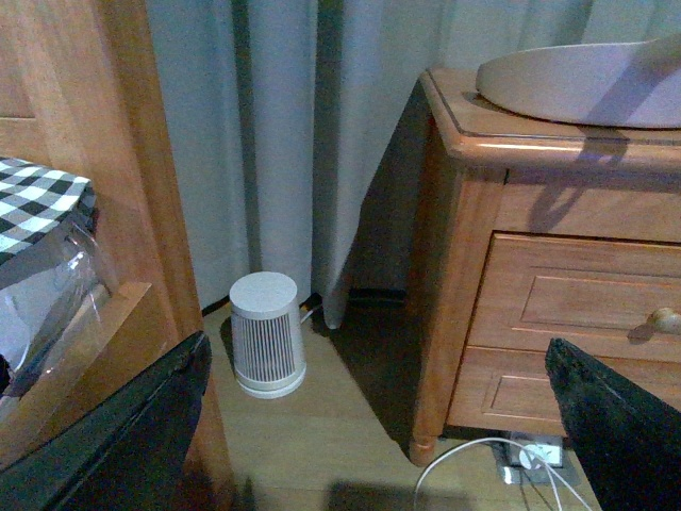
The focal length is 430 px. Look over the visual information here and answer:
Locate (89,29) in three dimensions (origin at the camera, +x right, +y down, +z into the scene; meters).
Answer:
(-0.150, -0.140, 0.253)

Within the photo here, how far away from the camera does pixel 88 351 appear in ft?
0.874

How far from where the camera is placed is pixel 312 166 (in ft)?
2.384

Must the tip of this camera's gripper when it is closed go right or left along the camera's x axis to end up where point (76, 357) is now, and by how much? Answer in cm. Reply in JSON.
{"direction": "left", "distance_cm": 17.3}

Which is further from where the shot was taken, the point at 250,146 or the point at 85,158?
the point at 250,146

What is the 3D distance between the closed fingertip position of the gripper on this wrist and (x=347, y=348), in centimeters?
80.2

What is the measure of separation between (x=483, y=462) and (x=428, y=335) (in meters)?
0.294

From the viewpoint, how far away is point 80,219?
0.282 m

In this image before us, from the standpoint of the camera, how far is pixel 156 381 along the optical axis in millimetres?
80

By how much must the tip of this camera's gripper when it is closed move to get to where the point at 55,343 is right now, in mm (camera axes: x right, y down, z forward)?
(-188, 30, 164)

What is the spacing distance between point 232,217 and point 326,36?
34.4 centimetres

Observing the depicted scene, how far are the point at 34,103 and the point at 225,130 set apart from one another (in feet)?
1.418

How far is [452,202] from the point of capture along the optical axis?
421 millimetres

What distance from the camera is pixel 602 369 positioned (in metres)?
0.086

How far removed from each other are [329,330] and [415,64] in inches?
21.69

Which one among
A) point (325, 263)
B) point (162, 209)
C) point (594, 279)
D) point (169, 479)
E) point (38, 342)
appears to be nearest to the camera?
point (169, 479)

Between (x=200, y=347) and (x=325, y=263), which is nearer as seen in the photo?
(x=200, y=347)

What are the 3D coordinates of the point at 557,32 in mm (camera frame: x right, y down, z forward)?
(309, -326, 599)

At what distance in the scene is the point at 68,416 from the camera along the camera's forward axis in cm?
23.7

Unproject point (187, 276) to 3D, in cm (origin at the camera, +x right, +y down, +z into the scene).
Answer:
(-14.1, 1.4, 39.4)

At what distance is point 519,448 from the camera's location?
646 mm

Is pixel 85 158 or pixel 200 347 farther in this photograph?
pixel 85 158

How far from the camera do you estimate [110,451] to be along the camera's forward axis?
6.7 centimetres

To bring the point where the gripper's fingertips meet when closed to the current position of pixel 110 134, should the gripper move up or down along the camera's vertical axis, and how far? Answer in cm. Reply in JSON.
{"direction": "up", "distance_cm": 10.7}

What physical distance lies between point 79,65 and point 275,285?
531mm

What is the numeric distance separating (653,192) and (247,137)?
1.832ft

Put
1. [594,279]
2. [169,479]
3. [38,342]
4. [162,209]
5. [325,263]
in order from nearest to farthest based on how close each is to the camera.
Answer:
[169,479] < [38,342] < [162,209] < [594,279] < [325,263]
